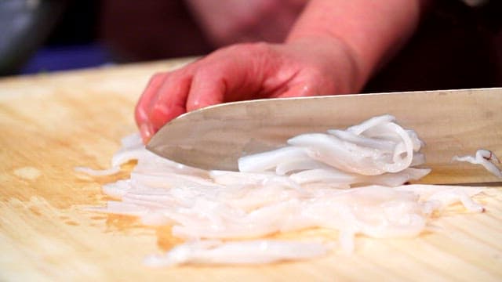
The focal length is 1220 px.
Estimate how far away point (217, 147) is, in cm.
64.9
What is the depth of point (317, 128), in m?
0.645
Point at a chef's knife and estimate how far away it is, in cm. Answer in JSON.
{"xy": [325, 113], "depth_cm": 64.3}
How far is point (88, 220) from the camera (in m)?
0.616
